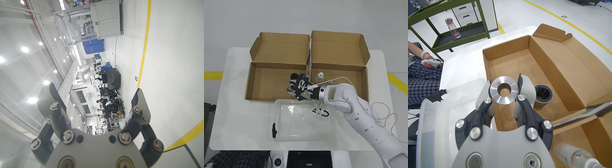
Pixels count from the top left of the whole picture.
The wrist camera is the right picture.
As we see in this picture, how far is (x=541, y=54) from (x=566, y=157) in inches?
11.25

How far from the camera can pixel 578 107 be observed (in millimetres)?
177

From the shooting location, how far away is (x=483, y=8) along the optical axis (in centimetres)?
130.5

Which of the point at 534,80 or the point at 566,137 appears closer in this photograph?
the point at 566,137

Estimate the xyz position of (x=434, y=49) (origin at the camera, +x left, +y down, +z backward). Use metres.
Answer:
(0.769, -0.337, -0.766)

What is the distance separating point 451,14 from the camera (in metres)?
2.66

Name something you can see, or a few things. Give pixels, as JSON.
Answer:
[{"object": "shiny metal ring", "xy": [509, 97]}]

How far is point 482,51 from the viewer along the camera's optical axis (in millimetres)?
312

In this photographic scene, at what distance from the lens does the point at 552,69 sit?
241mm

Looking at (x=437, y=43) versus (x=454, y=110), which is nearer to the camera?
(x=454, y=110)

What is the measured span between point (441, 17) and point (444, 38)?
3183mm

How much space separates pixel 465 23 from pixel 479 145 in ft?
6.44

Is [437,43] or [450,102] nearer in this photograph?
[450,102]

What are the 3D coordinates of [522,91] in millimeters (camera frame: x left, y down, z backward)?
(-20, 13, -100)

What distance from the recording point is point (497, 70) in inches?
13.02

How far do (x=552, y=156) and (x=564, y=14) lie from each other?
2823 mm

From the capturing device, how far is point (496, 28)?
5.416ft

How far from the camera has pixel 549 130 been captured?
0.06 m
